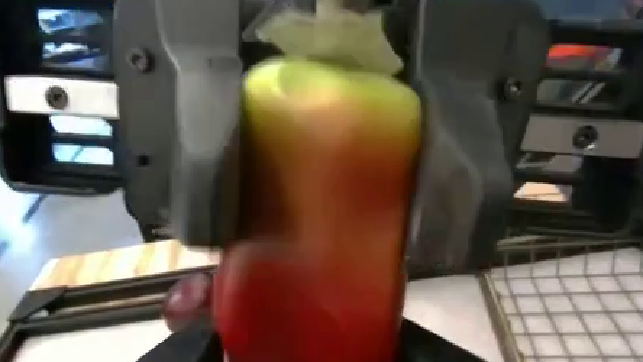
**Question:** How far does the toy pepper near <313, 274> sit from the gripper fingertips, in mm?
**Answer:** It measures 34 millimetres.

